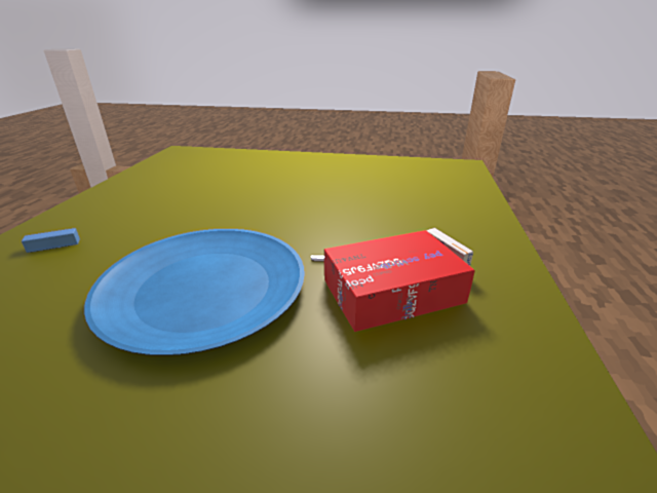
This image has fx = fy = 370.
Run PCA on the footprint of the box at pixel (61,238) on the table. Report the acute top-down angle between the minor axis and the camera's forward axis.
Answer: 22°
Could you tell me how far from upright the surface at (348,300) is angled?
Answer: 0°
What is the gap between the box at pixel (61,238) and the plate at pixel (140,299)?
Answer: 0.112 m
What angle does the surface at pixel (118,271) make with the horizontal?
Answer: 26°
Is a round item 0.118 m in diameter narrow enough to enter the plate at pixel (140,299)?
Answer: yes
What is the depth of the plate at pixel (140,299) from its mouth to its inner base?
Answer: 0.014 m
